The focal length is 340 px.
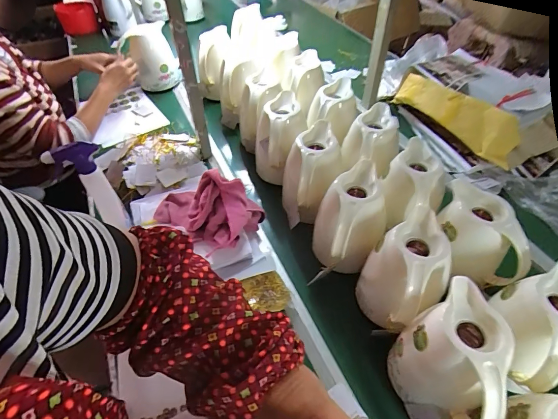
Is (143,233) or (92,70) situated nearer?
(143,233)

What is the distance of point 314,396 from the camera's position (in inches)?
11.36

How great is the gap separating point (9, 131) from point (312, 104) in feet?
2.439

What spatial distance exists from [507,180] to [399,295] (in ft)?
1.924

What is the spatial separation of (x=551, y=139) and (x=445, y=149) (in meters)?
0.261

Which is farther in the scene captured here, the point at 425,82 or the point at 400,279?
the point at 425,82

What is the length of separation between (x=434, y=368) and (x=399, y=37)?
1571mm

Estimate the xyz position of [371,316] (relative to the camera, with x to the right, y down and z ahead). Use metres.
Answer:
(0.177, 0.204, 0.654)

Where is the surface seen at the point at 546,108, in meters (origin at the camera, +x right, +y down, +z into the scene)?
(0.693, -0.263, 0.883)

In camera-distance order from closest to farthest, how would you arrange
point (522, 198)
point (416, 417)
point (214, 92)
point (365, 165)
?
point (416, 417) → point (365, 165) → point (522, 198) → point (214, 92)

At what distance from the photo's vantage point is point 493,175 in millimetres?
950

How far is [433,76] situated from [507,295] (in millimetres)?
650

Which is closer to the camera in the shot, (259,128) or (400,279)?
(400,279)

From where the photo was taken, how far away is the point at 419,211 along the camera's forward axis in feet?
2.012

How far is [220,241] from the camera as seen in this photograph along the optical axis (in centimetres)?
60.7

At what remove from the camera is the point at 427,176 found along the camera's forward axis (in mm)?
662

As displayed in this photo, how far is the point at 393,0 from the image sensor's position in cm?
92.0

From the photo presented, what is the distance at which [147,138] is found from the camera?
966 mm

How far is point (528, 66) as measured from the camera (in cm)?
163.6

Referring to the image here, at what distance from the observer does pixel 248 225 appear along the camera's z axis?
2.172 ft

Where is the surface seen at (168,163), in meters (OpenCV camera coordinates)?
(-0.287, -0.119, 0.883)

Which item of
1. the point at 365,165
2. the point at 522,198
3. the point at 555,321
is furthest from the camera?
the point at 522,198

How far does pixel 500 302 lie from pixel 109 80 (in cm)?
110.7
